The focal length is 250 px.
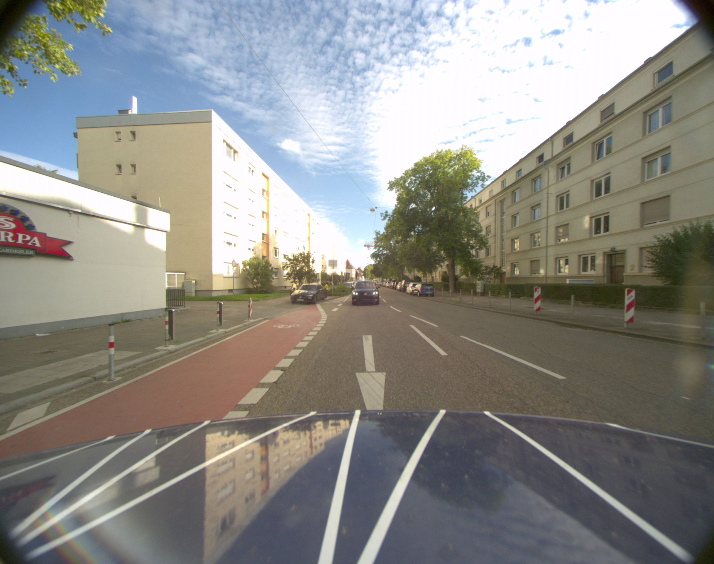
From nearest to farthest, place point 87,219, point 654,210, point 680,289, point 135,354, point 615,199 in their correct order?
point 135,354 → point 87,219 → point 680,289 → point 654,210 → point 615,199

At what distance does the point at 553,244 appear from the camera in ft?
81.0

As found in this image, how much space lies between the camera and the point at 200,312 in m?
13.3

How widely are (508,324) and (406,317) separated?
4.08m

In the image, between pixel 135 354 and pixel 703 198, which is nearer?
pixel 135 354

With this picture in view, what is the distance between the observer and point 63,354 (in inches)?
225

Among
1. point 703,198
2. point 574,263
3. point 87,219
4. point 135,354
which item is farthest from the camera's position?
point 574,263

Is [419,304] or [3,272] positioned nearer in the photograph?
[3,272]

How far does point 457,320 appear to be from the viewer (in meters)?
10.7

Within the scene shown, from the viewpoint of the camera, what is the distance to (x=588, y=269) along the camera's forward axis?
21130mm

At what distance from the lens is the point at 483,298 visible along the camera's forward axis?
865 inches

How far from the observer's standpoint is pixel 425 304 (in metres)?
17.6

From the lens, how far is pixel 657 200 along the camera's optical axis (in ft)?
52.2

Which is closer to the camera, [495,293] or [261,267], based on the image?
[495,293]

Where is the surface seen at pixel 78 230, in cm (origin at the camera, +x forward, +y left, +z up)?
(755, 843, 165)

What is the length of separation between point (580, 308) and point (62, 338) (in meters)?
21.4

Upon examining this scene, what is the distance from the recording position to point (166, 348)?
19.7 feet

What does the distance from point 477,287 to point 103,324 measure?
86.0 feet

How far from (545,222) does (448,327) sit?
24365 mm

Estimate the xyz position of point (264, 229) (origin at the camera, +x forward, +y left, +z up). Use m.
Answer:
(30.99, 11.57, 6.82)

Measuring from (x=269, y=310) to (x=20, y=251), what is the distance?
9294mm

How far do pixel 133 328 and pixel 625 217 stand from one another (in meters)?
29.0

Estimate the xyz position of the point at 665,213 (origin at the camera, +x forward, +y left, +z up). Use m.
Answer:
(15.60, -19.11, 4.42)
